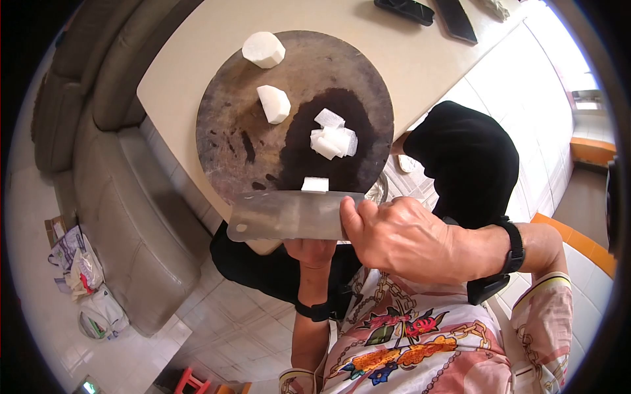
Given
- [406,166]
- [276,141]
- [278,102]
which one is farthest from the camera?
[406,166]

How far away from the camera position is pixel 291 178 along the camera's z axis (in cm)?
28.2

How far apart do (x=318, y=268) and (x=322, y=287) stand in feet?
0.12

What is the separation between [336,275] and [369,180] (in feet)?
0.78

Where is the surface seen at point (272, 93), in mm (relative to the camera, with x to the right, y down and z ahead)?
(-53, -145, 224)

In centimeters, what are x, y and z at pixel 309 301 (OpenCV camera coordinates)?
(-0.8, 15.9, 31.8)

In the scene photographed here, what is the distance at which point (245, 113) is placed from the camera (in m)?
0.27

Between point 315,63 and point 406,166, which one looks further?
point 406,166

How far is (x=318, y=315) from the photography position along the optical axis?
1.023 feet

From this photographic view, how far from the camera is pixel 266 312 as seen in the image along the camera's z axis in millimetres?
1025

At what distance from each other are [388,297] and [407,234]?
18.8 centimetres

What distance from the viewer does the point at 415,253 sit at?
159 millimetres

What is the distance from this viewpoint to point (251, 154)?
28.3cm

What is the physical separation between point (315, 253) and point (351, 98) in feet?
0.70

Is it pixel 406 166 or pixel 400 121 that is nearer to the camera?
pixel 400 121

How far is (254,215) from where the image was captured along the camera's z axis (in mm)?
228

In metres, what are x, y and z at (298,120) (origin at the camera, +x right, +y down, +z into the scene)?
(-0.022, -0.121, 0.262)

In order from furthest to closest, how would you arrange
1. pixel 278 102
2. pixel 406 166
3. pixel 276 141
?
pixel 406 166 → pixel 276 141 → pixel 278 102

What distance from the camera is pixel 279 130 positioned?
0.27 metres

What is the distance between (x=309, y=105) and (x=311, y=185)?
0.11 meters

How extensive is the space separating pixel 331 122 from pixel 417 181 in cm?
61.2

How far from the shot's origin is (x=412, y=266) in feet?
0.53
